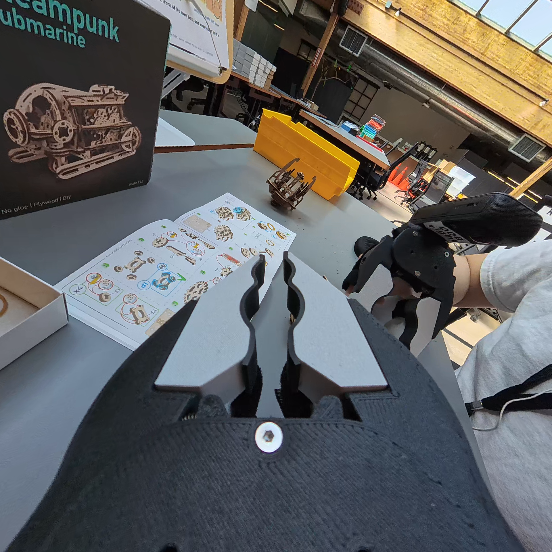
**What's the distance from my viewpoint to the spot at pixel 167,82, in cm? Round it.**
Roughly 42 cm.

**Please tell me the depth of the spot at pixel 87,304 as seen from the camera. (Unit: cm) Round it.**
Around 17 cm.

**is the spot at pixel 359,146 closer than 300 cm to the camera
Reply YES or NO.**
YES.

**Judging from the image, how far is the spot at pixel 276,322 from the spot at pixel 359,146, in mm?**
Somewhere around 1816 mm.

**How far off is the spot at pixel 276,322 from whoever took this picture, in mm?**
The camera is 249 mm from the spot at pixel 276,322.

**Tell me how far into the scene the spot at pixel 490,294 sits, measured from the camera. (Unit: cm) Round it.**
39 cm or so.

